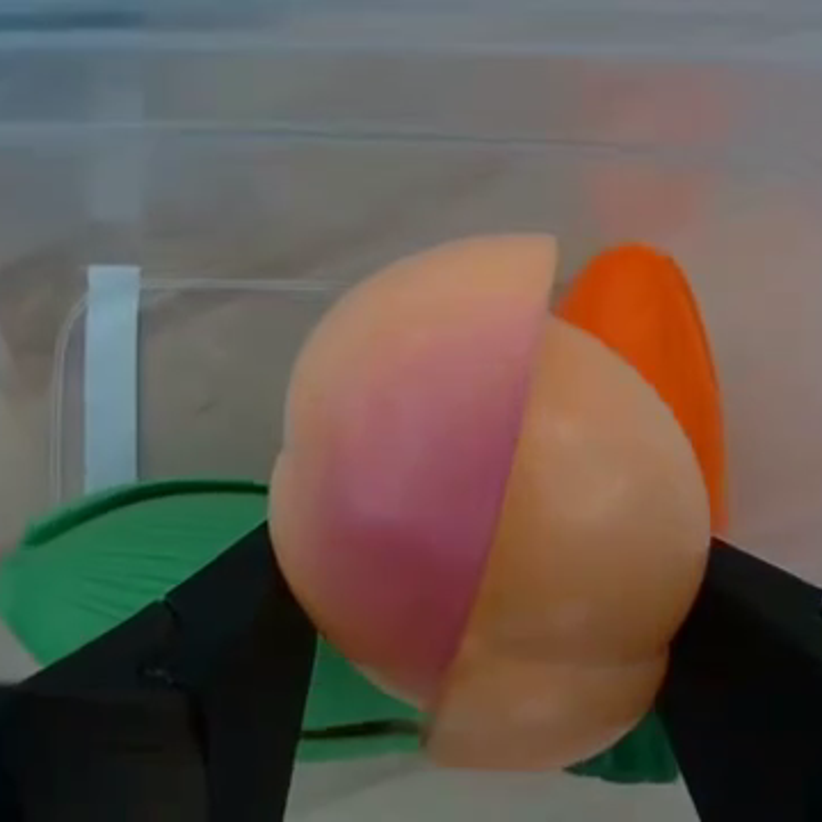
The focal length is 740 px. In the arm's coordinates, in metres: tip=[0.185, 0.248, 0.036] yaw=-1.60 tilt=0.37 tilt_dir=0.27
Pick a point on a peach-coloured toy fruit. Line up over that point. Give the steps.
Peach-coloured toy fruit: pixel (466, 478)
Where the gripper would land: (472, 547)
Gap right in the image: about 0.001 m
Gap up in the image: about 0.013 m
Image right, in the arm's axes = (cos(yaw), sin(yaw)) = (cos(-1.60), sin(-1.60)) = (-0.029, -1.000)
Image up, in the arm's axes = (-sin(yaw), cos(yaw)) = (1.000, -0.029)
Move = gap right * image right + gap up * image up = 0.001 * (-0.029, -1.000) + 0.013 * (1.000, -0.029) = (0.013, -0.001) m
New position = tip + move = (0.185, 0.248) + (0.013, -0.001) = (0.198, 0.247) m
Distance to move = sqrt(0.013^2 + (-0.001)^2) = 0.013 m
Lined up to begin with (within 0.02 m)? 0.013 < 0.02, so yes
